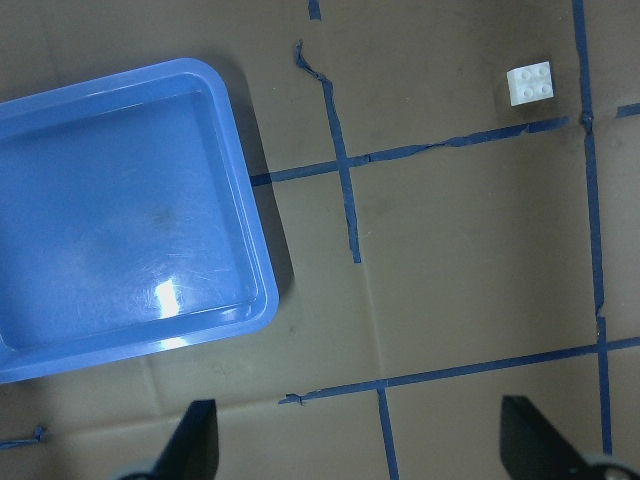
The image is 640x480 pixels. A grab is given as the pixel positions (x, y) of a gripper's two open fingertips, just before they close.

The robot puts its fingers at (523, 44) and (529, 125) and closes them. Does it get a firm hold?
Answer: Yes

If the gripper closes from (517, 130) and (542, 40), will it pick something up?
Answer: Yes

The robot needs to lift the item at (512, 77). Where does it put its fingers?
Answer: [[497, 91], [555, 78]]

